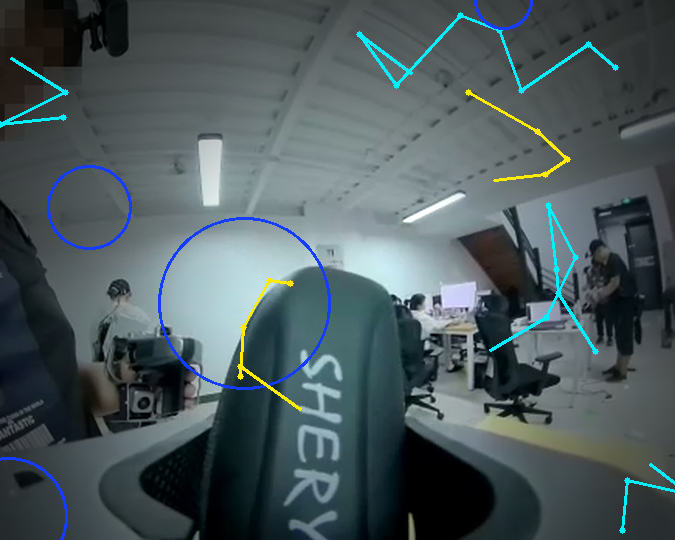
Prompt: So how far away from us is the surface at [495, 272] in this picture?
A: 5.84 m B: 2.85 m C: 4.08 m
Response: A: 5.84 m

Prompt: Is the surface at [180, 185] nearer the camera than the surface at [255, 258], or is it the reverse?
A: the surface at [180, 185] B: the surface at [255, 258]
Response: A: the surface at [180, 185]

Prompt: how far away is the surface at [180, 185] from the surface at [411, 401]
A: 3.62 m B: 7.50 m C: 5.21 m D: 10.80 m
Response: A: 3.62 m

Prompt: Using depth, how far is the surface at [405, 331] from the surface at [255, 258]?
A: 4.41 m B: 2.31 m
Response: B: 2.31 m

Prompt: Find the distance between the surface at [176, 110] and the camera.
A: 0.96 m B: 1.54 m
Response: B: 1.54 m

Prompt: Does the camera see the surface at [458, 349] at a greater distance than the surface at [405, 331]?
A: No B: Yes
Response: B: Yes

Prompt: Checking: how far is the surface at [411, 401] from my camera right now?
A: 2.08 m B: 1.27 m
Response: A: 2.08 m

